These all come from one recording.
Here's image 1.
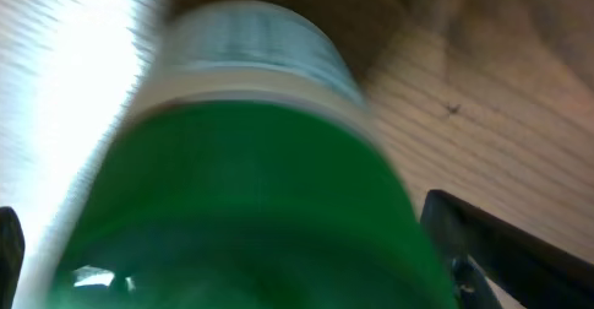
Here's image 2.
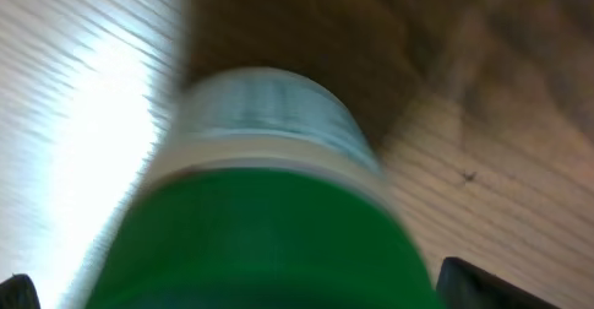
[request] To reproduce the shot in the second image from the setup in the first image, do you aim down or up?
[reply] up
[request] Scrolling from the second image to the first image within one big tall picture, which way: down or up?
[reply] down
